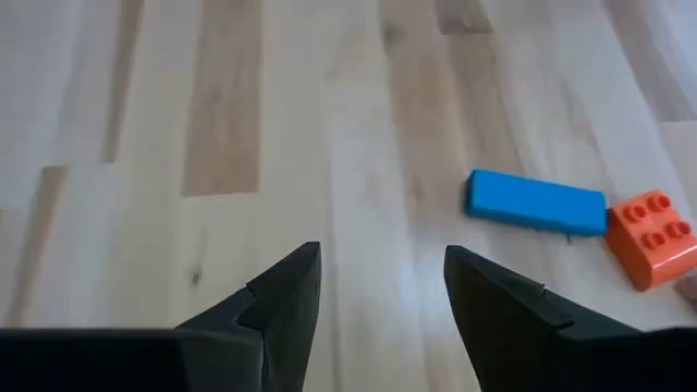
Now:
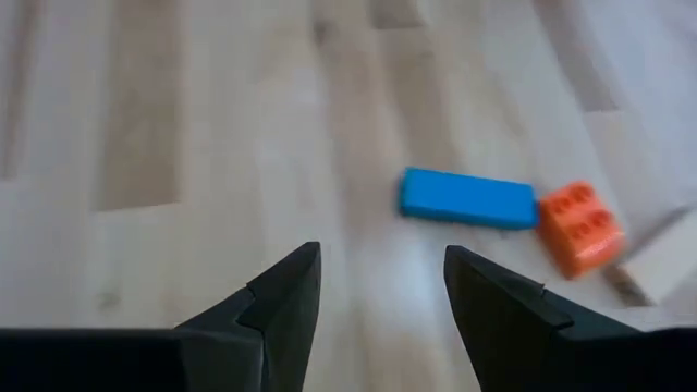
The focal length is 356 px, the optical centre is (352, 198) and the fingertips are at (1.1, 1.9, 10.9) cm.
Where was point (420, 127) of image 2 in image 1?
[488, 131]
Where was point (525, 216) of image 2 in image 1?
[595, 223]
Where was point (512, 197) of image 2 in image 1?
[582, 203]
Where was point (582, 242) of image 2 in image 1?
[656, 253]
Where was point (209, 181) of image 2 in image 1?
[283, 174]
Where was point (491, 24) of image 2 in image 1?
[562, 29]
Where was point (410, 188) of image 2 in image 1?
[475, 190]
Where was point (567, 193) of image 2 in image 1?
[642, 202]
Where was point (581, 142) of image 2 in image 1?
[656, 152]
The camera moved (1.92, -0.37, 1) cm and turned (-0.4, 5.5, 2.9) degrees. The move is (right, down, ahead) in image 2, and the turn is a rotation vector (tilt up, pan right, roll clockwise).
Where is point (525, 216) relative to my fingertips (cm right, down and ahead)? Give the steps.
Same point in image 1: (595, 223)
Lens distortion: small
Corrected for the turn = (595, 223) rotated by (0.4, -5.5, -2.9) degrees = (549, 208)
Parallax in x = 549 - 525 = 24 px
Pixels from centre = 549 - 352 = 197 px
Depth = (focal length * move right - pixels from centre * move ahead) / parallax = (356 * 1.92 - 197 * 1) / 24 = (683.52 - 197) / 24 = 486.52 / 24 = 20.3 cm
Right of the camera = (x - centre x) * depth / focal length = (525 - 352) * 20.3 / 356 = 9.9 cm
Down from the camera = (y - centre y) * depth / focal length = (216 - 198) * 20.3 / 356 = 1.0 cm
From the fingertips = (right, down, depth) - fingertips = (9.9, 1.0, 20.3) - (1.1, 1.9, 10.9) = (8.8, -0.9, 9.4) cm
Would closing now pinch that exact spot? no
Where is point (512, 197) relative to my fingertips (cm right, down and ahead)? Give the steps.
Same point in image 1: (582, 203)
Lens distortion: small, but there's too little parallax to triangulate reliably
Estimated depth ~ 19.9 cm
Right of the camera = (x - centre x) * depth / focal length = (512 - 352) * 19.9 / 356 = 8.9 cm
Down from the camera = (y - centre y) * depth / focal length = (197 - 198) * 19.9 / 356 = -0.1 cm
From the fingertips = (right, down, depth) - fingertips = (8.9, -0.1, 19.9) - (1.1, 1.9, 10.9) = (7.8, -2.0, 9.0) cm
Would closing now pinch that exact spot? no
